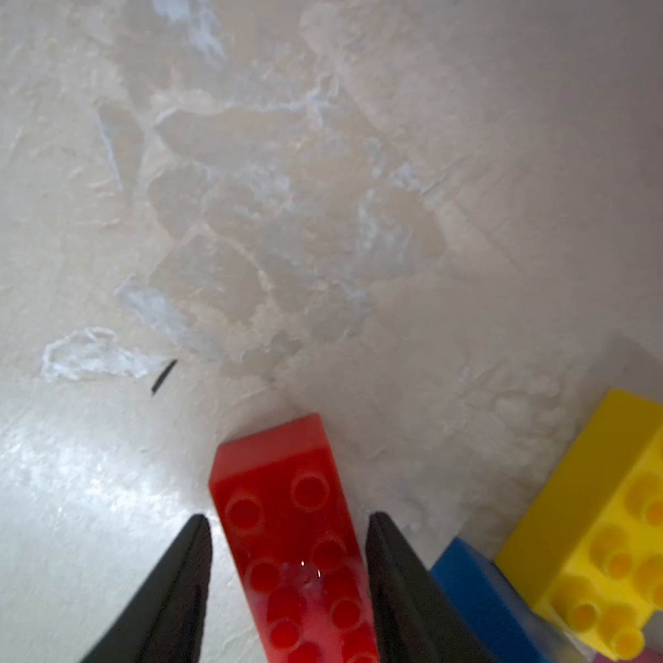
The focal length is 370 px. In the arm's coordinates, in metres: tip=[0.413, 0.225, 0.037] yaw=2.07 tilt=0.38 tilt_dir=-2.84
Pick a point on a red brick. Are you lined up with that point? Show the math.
Red brick: at (294, 546)
Going straight down, the gripper lands at: (291, 540)
Gap right in the picture ≈ 0.000 m
Gap up in the picture ≈ 0.002 m
Picture right, in the arm's axes = (cos(yaw), sin(yaw)) = (cos(2.07), sin(2.07)) = (-0.479, 0.878)
Picture up, in the arm's axes = (-sin(yaw), cos(yaw)) = (-0.878, -0.479)
Move = gap right * picture right + gap up * picture up = 0.000 * (-0.479, 0.878) + 0.002 * (-0.878, -0.479) = (-0.002, -0.001) m
New position = tip + move = (0.413, 0.225) + (-0.002, -0.001) = (0.411, 0.224) m
Length of the move = sqrt((-0.002)^2 + (-0.001)^2) = 0.002 m
Lined up (within 0.02 m)? 0.002 < 0.02, so yes
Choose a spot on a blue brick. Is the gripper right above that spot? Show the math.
Blue brick: at (469, 591)
Going straight down, the gripper lands at: (291, 540)
Gap right in the picture ≈ 0.051 m
Gap up in the picture ≈ -0.019 m
Picture right, in the arm's axes = (cos(yaw), sin(yaw)) = (cos(2.07), sin(2.07)) = (-0.479, 0.878)
Picture up, in the arm's axes = (-sin(yaw), cos(yaw)) = (-0.878, -0.479)
Move = gap right * picture right + gap up * picture up = 0.051 * (-0.479, 0.878) + (-0.019) * (-0.878, -0.479) = (-0.008, 0.054) m
New position = tip + move = (0.413, 0.225) + (-0.008, 0.054) = (0.405, 0.279) m
Length of the move = sqrt((-0.008)^2 + 0.054^2) = 0.055 m
Lined up (within 0.02 m)? 0.055 >= 0.02, so no
